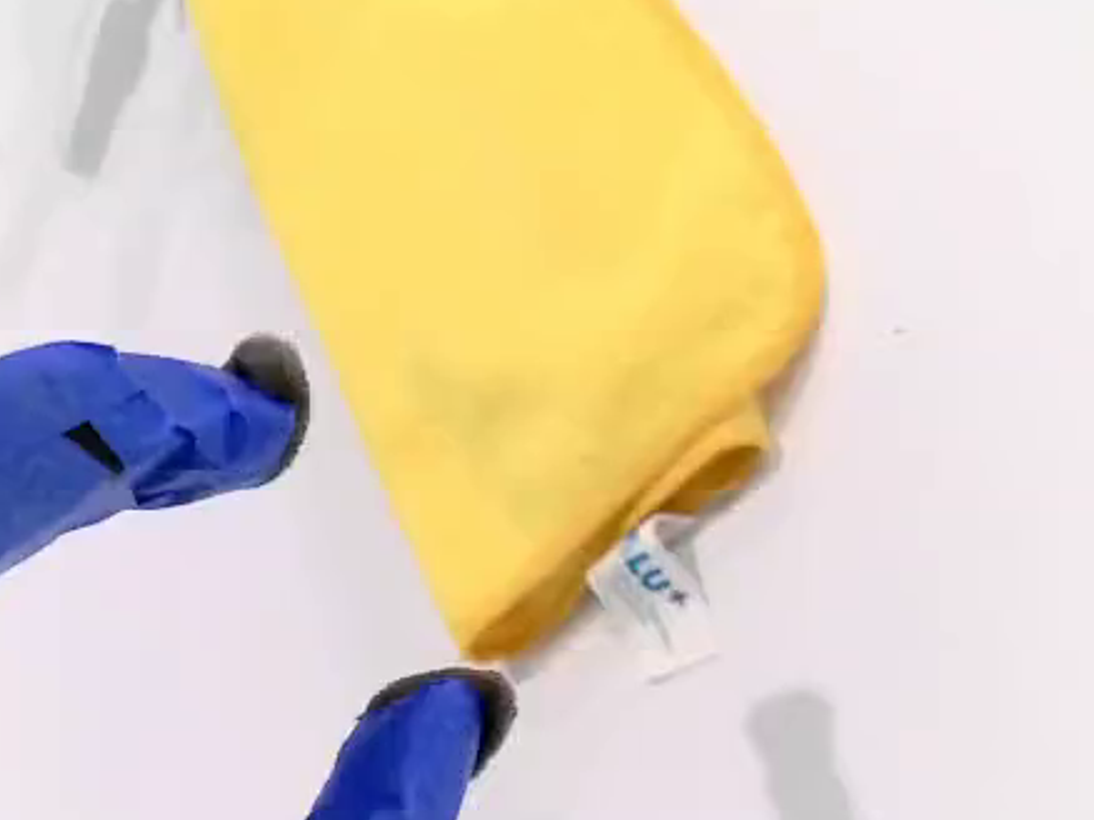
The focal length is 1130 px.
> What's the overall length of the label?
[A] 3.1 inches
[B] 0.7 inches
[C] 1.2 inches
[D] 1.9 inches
[C]
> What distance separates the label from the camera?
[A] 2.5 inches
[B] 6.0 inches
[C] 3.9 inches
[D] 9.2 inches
[D]
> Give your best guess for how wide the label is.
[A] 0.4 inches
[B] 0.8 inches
[B]
